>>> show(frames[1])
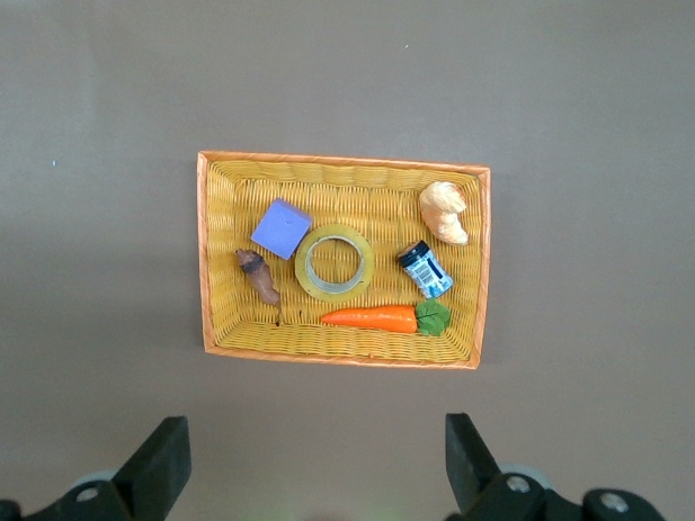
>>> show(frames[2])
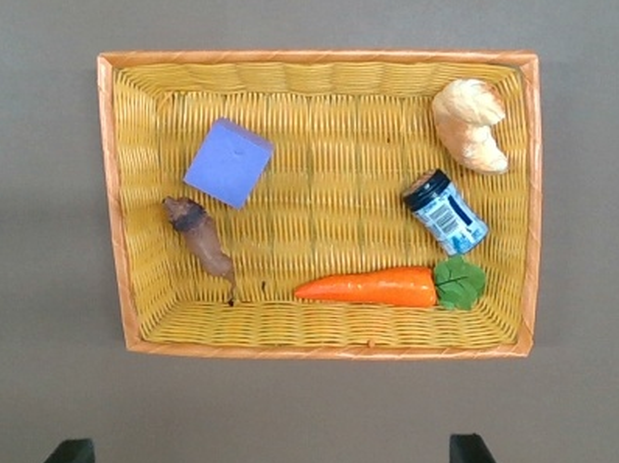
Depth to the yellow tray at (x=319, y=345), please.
582 mm.
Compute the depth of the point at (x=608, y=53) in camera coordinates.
579 mm.
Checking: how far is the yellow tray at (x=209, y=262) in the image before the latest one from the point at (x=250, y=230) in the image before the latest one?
82 mm.
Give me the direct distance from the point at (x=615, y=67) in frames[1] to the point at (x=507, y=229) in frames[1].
274 mm.
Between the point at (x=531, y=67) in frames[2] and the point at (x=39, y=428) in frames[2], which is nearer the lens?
The point at (x=531, y=67) in frames[2].
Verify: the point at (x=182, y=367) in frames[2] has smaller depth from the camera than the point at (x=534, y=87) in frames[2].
No.
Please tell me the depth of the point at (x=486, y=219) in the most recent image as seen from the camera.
596 mm.
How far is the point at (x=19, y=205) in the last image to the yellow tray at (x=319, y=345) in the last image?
344 mm.
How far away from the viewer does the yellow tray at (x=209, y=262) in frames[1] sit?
600 mm.
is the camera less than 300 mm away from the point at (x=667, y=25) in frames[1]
No.
